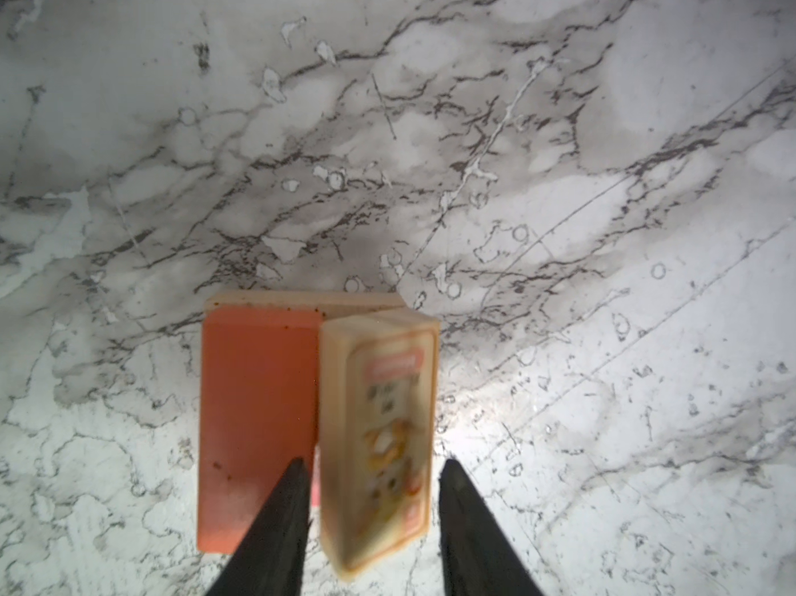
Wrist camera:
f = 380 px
Question: To aim straight at the orange slab near (258, 421), how far up or down in the gripper's own frame should the gripper travel (metres)? Use a full sentence. Don't guess: give "None" if it isn't shown.
Answer: The up/down offset of the orange slab near (258, 421) from the tool axis, in the end effector's frame, is 0.009 m up.

